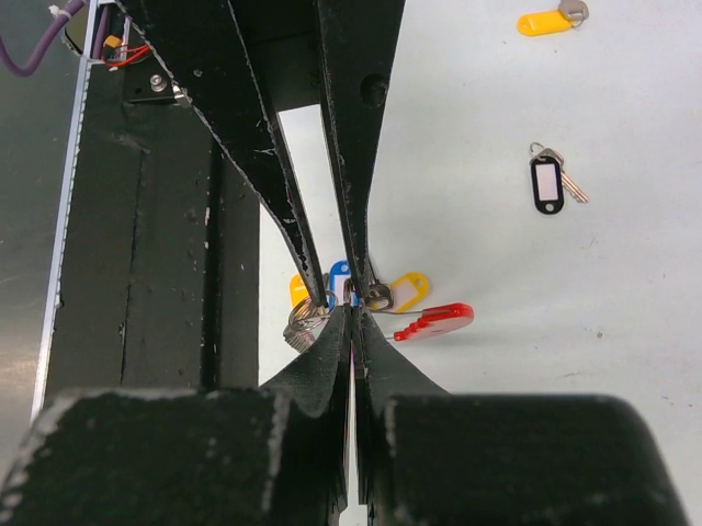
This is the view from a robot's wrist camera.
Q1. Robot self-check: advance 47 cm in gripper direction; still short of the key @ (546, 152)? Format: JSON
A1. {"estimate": false}

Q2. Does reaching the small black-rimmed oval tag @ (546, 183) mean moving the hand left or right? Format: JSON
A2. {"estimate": "right"}

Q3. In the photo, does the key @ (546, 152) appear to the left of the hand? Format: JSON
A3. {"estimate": false}

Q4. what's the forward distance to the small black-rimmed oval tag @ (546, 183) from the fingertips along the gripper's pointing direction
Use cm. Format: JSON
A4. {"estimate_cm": 17.7}

